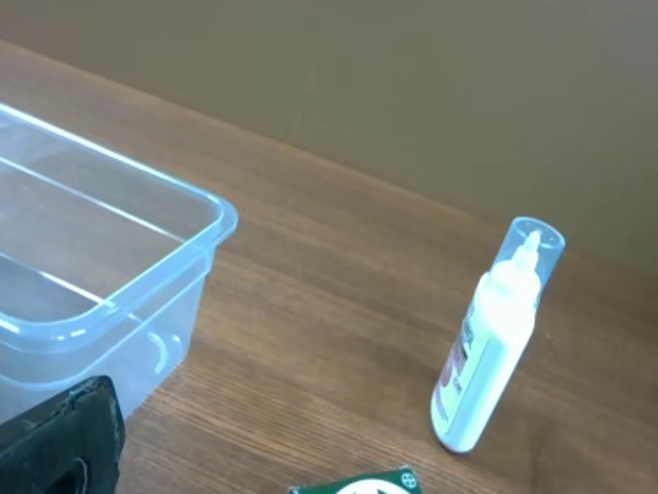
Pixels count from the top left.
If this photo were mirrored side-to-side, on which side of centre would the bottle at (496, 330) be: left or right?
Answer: Left.
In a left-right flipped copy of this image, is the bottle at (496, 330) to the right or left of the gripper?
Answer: Left.
